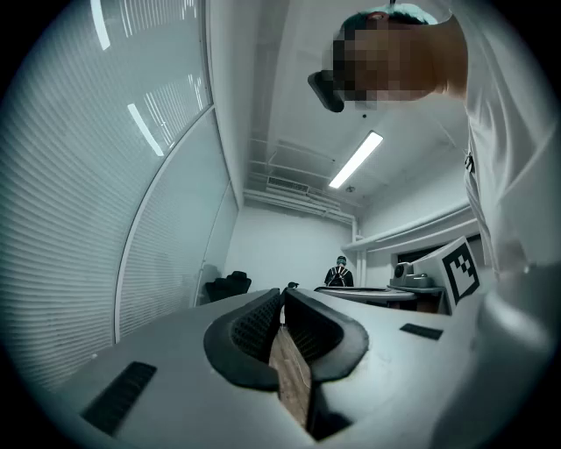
<question>Give the 3D distance separating point <181, 274> and point <239, 249>. Measure in meters.</question>
<answer>~1.7 m.</answer>
<question>What's the depth to point <390, 224>, in meters?</question>
<answer>~2.2 m.</answer>
<question>From this vantage point, how far off is point <382, 153>, in meters?</question>
<answer>~1.8 m.</answer>
<question>Point <239, 249> vs point <303, 131>: how much deeper into the scene is the first, in meters?</question>
<answer>~0.8 m.</answer>
<question>How far into the scene is point <181, 274>, counting from the camera, in meters?</question>
<answer>~0.9 m.</answer>
<question>How far off is point <166, 230> from whoever took this picture, in meters?</question>
<answer>~0.7 m.</answer>
<question>What distance separates point <166, 287> from the camera, in meters?</question>
<answer>~0.7 m.</answer>
